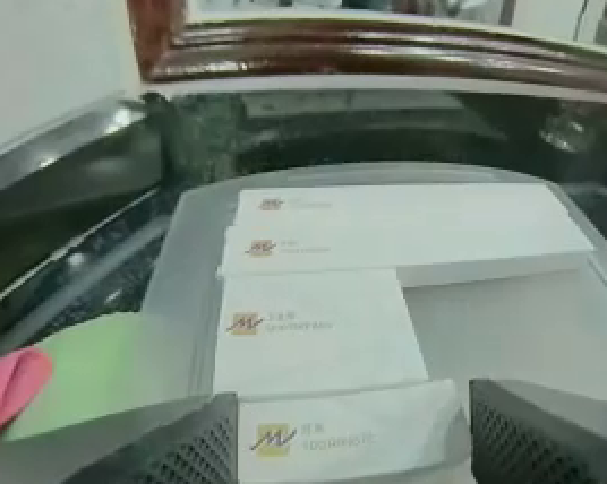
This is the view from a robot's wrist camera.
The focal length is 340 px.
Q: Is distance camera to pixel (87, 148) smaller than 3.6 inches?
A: Nope.
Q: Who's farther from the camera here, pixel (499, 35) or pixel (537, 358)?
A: Pixel (499, 35).
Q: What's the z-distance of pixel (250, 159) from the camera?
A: 8.9 inches.
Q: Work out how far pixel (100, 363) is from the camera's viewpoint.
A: 6.6 inches.
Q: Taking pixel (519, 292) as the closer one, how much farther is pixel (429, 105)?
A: 2.2 inches.
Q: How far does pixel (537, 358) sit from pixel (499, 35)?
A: 7.6 inches.
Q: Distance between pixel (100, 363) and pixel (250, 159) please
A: 6.0 inches.
